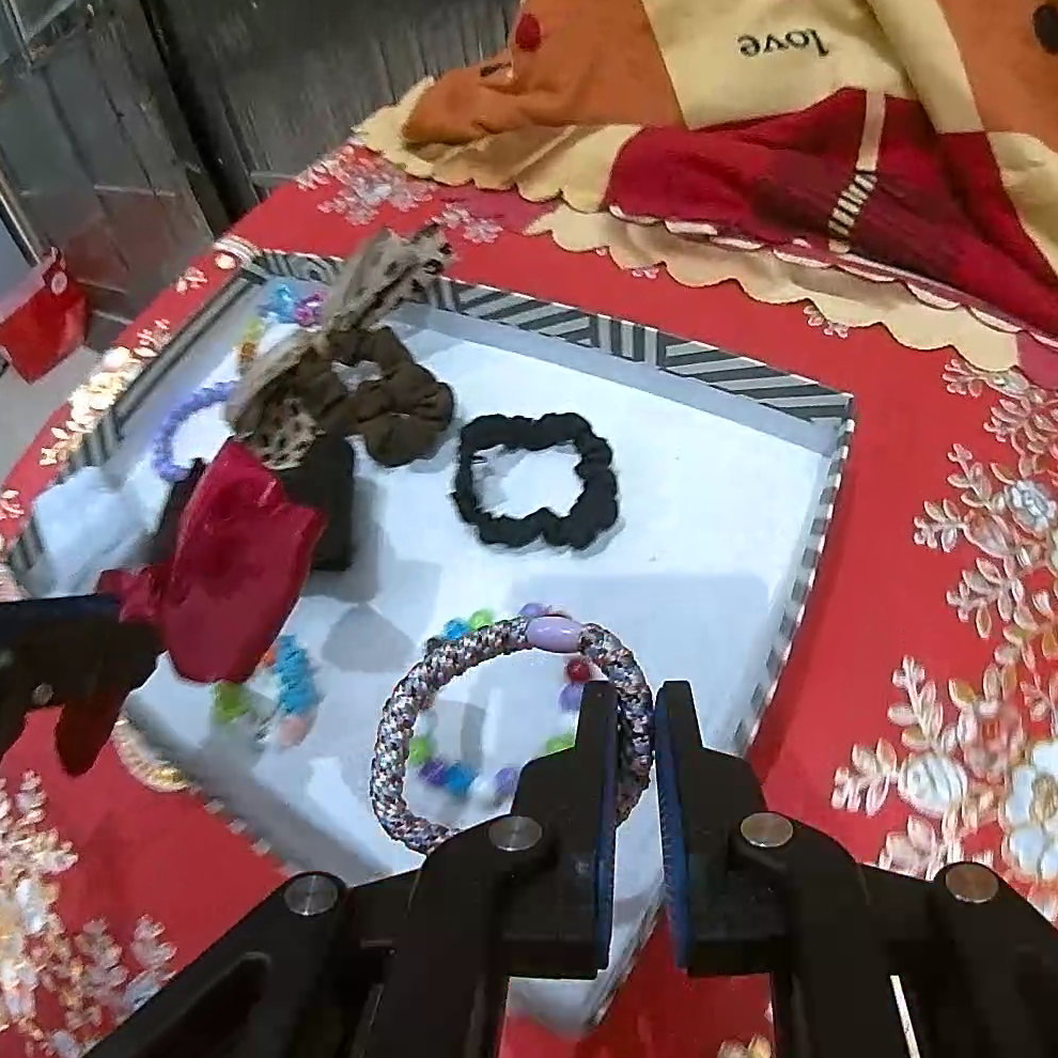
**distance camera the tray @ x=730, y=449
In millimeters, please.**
It's about 263 millimeters away.

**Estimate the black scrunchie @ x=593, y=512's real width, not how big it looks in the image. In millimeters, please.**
Looks like 61 millimeters.

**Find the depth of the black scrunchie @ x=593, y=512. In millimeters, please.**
About 239 millimeters from the camera.

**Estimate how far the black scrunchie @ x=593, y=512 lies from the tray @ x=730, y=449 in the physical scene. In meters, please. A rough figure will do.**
Roughly 0.06 meters in a straight line.

